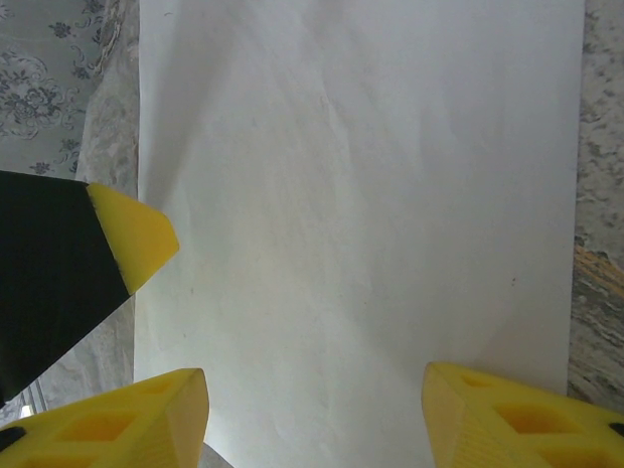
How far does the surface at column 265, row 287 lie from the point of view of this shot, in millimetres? around 144 mm
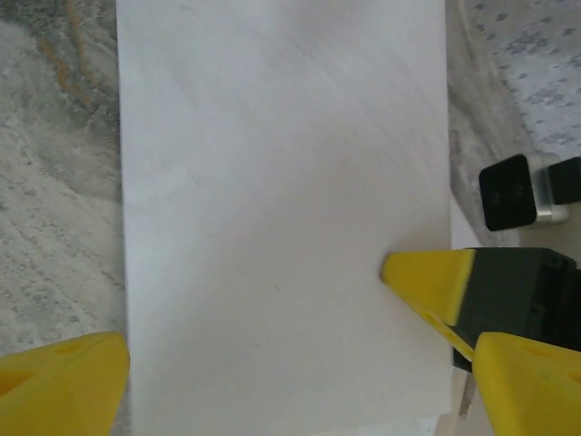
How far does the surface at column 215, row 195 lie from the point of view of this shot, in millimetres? around 164 mm
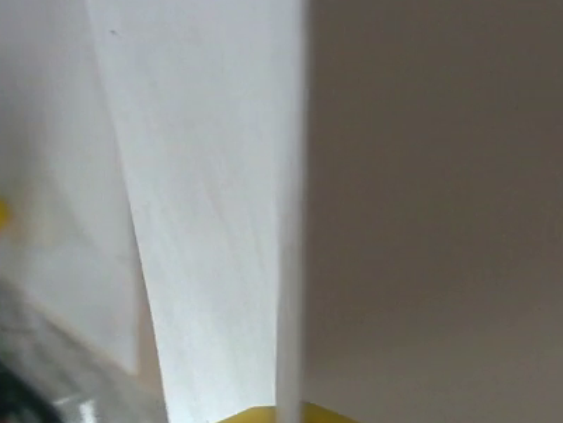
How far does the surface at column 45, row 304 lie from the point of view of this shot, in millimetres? around 378 mm
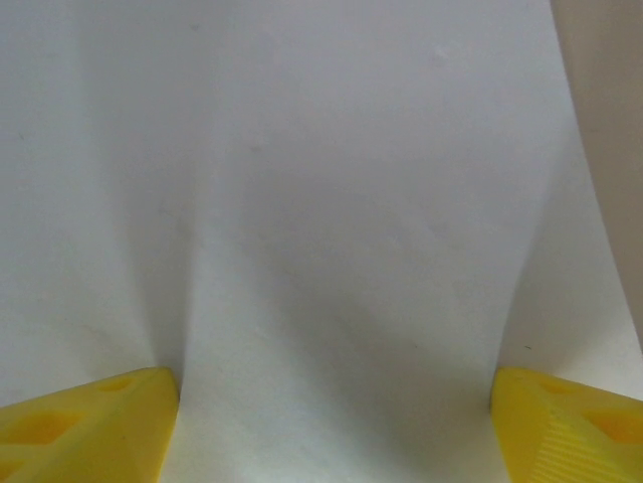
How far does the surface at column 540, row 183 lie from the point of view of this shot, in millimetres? around 84 mm
